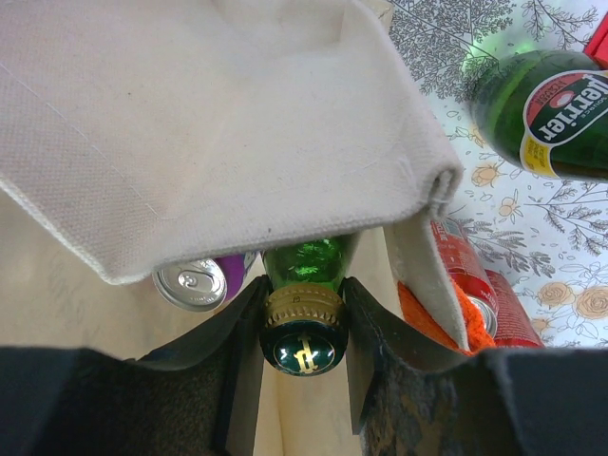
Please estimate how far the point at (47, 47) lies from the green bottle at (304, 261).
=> 9.6 centimetres
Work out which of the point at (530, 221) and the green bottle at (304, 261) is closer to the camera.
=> the green bottle at (304, 261)
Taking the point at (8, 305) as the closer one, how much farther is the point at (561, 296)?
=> 19.5 centimetres
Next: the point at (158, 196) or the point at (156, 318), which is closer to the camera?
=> the point at (158, 196)
